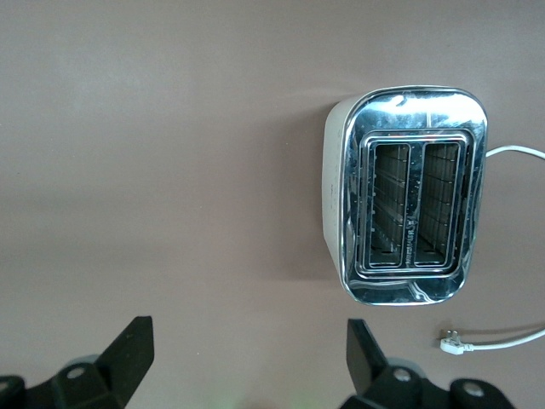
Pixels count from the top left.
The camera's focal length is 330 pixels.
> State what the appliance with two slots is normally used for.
It is normally used for toasting slices of bread.
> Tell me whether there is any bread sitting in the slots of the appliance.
No, both slots are empty.
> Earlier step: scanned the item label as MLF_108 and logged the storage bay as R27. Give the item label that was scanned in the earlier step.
The scanned item label was MLF_108.
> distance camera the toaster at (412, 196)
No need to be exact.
Roughly 36 centimetres.
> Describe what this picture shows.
A white toaster with a shiny metal top and two empty slots sits on a plain greyish-beige surface, with a white cord and plug at the right and two black gripper fingers at the bottom edge.
